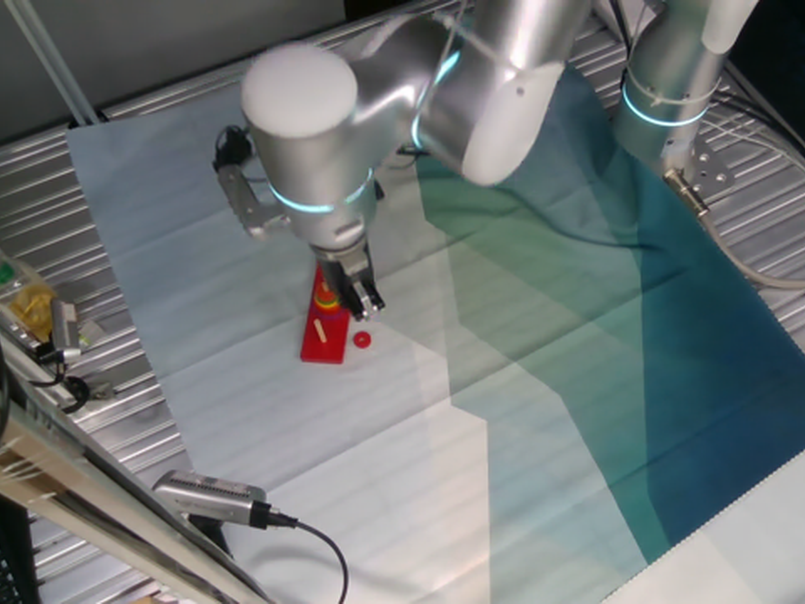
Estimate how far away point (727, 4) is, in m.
0.884
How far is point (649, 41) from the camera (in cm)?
100.4
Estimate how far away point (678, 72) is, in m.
1.004
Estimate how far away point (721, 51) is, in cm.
98.5
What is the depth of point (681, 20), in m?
0.942
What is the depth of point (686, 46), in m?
0.966
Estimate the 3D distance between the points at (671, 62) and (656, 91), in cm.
5.3
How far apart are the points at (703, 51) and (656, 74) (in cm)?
7.2
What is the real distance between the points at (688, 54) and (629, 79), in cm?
11.4
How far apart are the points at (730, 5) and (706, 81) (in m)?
0.147
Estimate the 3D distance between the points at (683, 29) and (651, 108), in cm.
13.8
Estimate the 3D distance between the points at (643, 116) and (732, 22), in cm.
19.3
